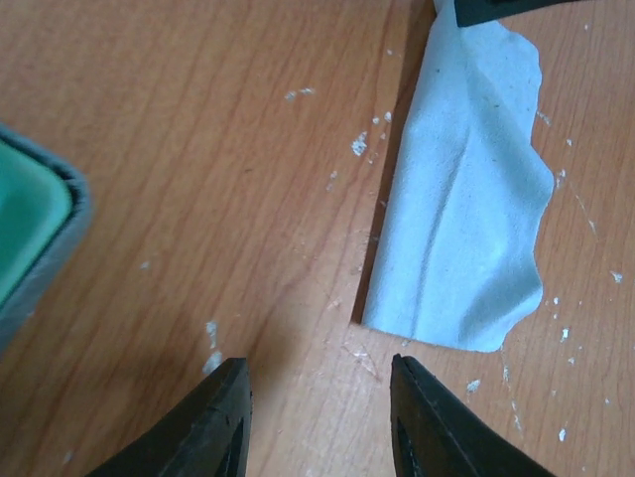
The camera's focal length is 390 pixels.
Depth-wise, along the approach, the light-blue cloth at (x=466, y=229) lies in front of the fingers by 6.0 centimetres.
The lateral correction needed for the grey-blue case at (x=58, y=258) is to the left.
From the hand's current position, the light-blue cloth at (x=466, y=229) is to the right.
